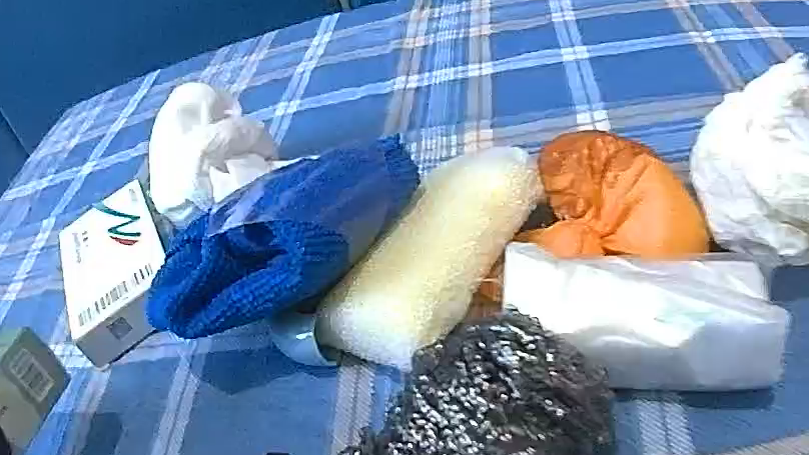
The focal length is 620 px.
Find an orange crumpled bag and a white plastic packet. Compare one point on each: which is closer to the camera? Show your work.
Orange crumpled bag: pixel (622, 196), depth ≈ 17.8 cm
White plastic packet: pixel (652, 316), depth ≈ 14.1 cm
Compare the depths: 14.1 < 17.8
Closer: white plastic packet
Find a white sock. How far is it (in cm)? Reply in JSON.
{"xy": [206, 141], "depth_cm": 21.3}
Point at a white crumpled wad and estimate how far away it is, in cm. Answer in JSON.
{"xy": [777, 166], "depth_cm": 14.2}
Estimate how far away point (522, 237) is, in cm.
18.6
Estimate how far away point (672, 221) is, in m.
0.171
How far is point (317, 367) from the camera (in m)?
0.188
